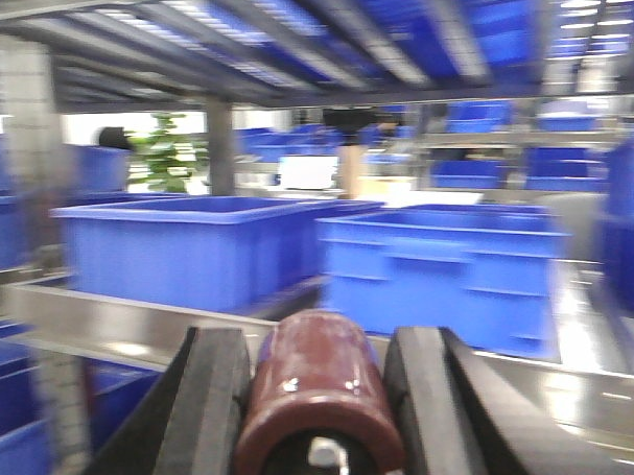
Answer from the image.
Point (381, 445) from the dark red cylinder seen at (320, 387), distance, in metres?
=> 0.014
Quick one: the dark red cylinder seen at (320, 387) or point (300, 326), which is farther out from the camera?
=> point (300, 326)
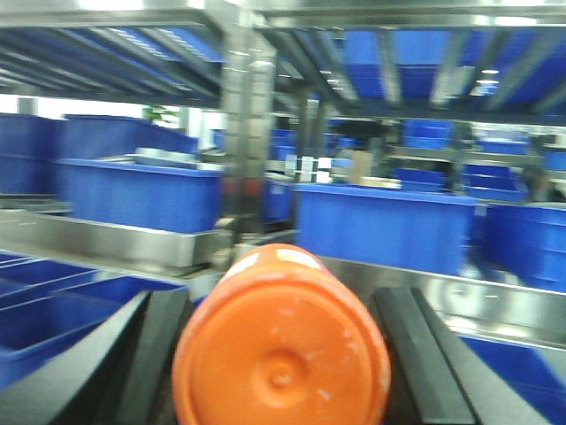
Point (45, 217) from point (106, 326), distance, in metres?
=> 1.155
Quick one: point (149, 409) or point (452, 212), which is farther out from the camera?
=> point (452, 212)
